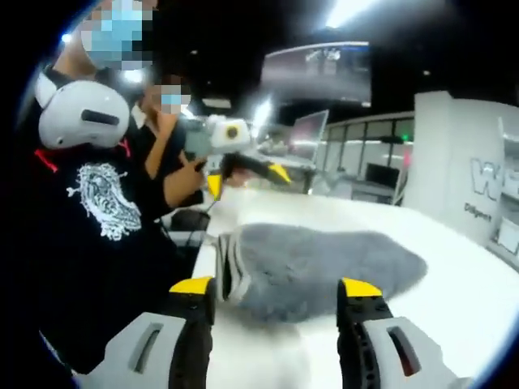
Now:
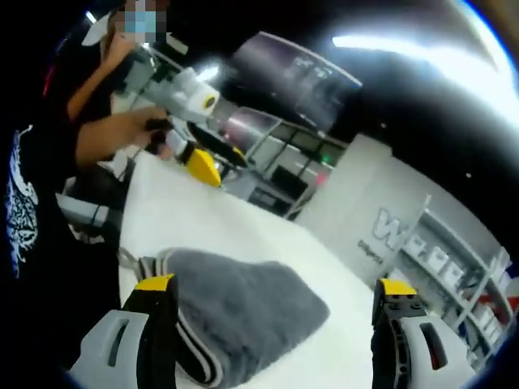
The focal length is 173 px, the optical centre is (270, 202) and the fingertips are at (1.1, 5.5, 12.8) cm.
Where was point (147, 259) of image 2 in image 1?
[225, 237]
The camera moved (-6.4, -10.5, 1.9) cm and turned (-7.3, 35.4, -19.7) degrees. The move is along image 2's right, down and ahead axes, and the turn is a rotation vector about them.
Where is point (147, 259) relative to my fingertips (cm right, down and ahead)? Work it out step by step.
Same point in image 1: (225, 237)
Lens distortion: too large to triangulate
Depth by eye ≈ 17.0 cm
Right of the camera ≈ -15.6 cm
Down from the camera ≈ 7.3 cm
From the fingertips = (right, down, depth) − fingertips = (-15.6, 7.3, 17.0) − (1.1, 5.5, 12.8) = (-16.7, 1.8, 4.2) cm
Between the fingers? no
